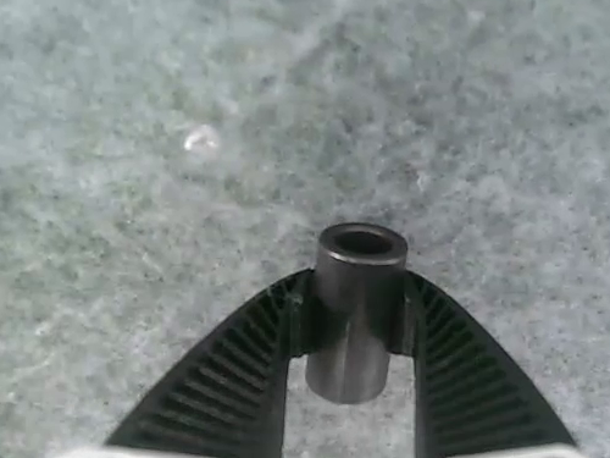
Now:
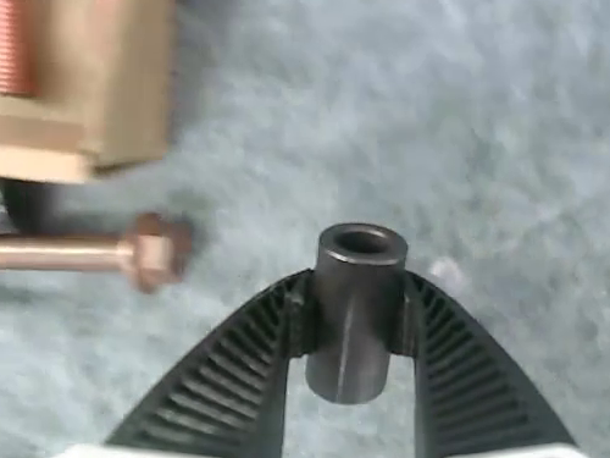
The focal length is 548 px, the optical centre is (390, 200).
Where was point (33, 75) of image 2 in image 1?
out of view
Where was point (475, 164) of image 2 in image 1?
[210, 0]
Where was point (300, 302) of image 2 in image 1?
on the gripper
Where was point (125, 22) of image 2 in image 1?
out of view
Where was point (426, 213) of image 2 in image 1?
[174, 77]
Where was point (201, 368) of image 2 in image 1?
on the gripper
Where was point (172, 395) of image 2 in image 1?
on the gripper
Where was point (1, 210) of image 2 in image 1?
out of view
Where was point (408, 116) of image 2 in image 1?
out of view
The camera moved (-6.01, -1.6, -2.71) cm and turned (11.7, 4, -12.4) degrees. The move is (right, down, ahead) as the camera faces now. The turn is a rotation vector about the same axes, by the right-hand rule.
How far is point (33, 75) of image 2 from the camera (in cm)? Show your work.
Same point in image 1: out of view, so can't triangulate
Depth by eye: about 13.9 cm
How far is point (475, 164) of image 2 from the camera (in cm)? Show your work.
Same point in image 1: (210, 0)
Lens distortion: small
With the camera's turn undone = (210, 0) rotated by (-11.7, -4, 12.4) degrees = (213, 80)
Shift in x = 213 - 475 = -262 px
Pixels from centre = 213 - 390 = -177 px
Depth = (focal length * move right - pixels from centre * move ahead) / shift = (548 * (-6.01) - (-177) * (-2.71)) / (-262) = (-3293.48 - 479.67) / (-262) = -3773.15 / (-262) = 14.4 cm
